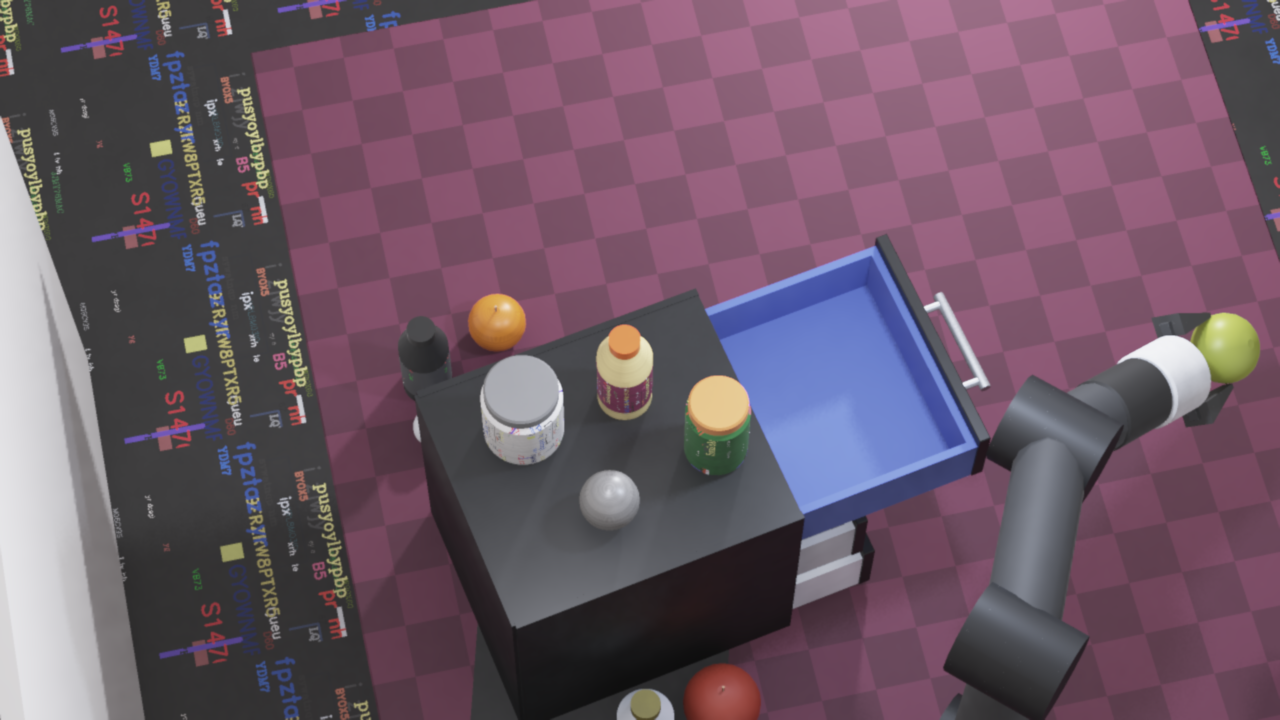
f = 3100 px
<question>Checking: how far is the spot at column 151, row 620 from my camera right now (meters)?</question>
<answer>about 3.93 meters</answer>
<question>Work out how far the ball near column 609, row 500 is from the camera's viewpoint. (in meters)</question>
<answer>about 2.89 meters</answer>
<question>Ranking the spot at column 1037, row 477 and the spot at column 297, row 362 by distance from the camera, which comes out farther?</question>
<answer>the spot at column 297, row 362</answer>
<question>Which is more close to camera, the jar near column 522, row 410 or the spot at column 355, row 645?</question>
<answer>the jar near column 522, row 410</answer>
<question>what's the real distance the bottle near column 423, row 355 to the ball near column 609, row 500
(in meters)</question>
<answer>about 0.41 meters</answer>
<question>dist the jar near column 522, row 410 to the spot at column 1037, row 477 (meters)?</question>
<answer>about 0.48 meters</answer>
